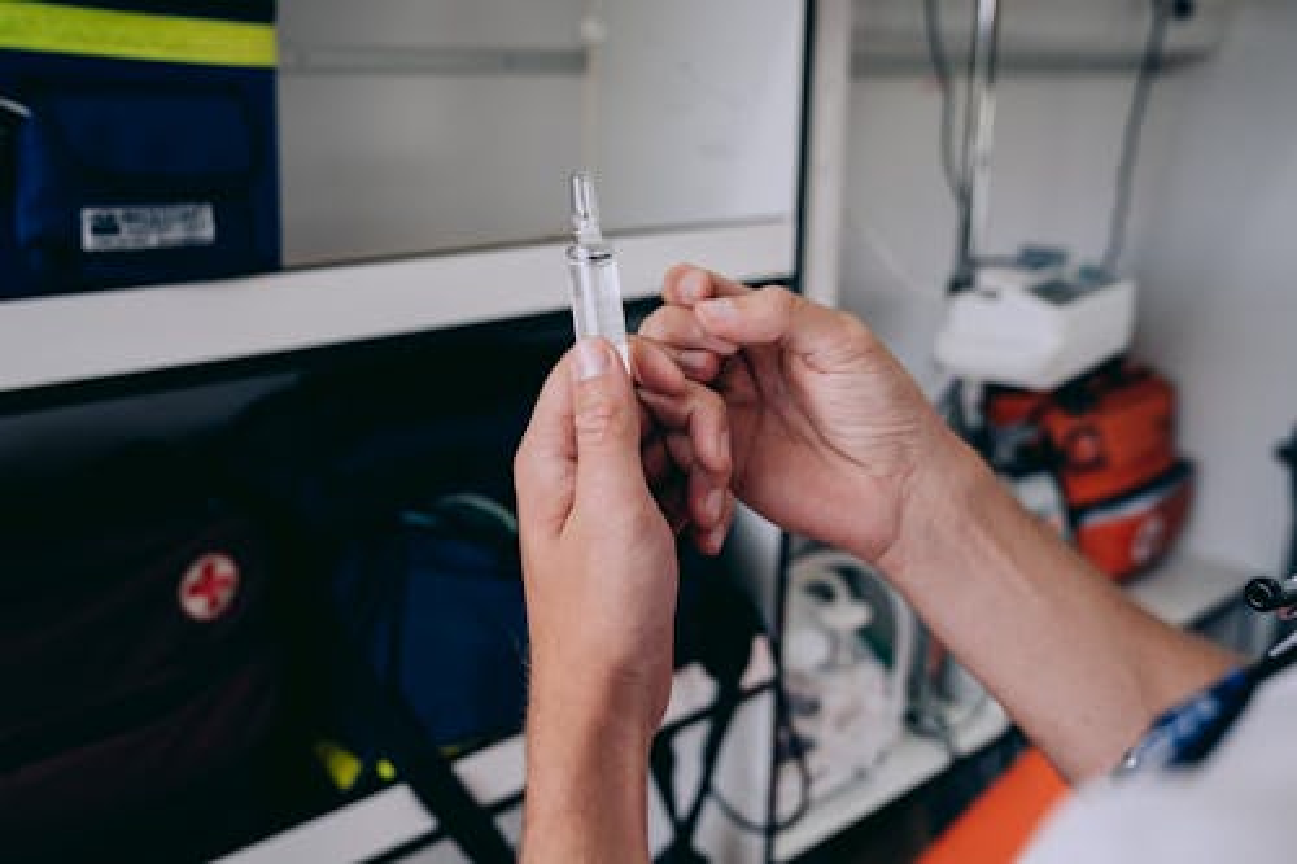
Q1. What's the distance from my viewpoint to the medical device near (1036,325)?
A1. 2.07 m.

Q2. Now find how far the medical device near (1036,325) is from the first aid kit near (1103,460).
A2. 0.46 m.

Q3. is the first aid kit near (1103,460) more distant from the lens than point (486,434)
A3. Yes.

